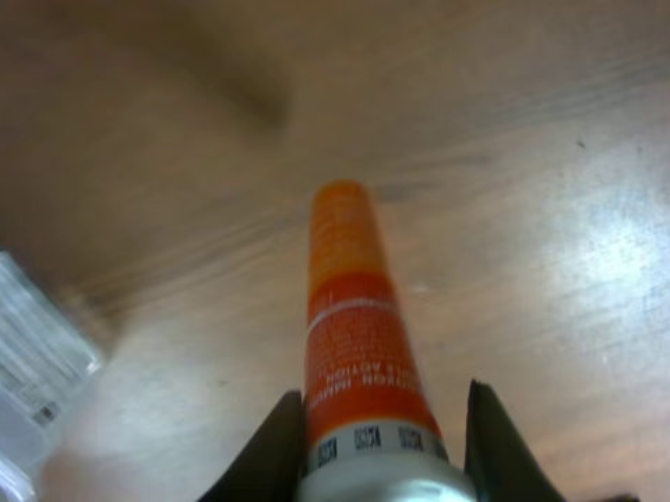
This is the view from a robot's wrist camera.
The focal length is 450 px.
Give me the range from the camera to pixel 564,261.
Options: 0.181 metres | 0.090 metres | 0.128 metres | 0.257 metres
0.257 metres
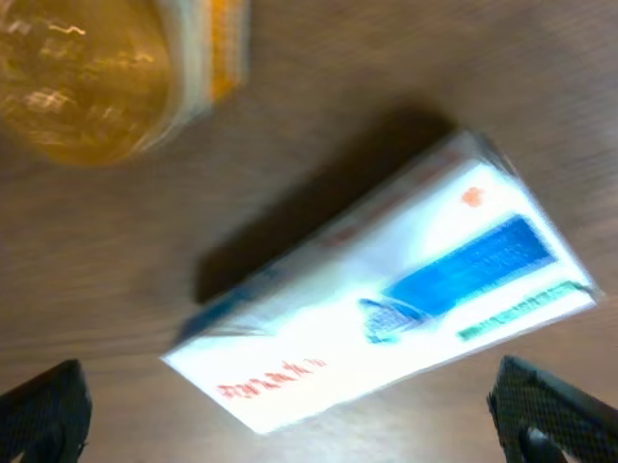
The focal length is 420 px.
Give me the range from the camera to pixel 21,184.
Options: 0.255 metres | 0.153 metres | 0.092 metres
0.153 metres
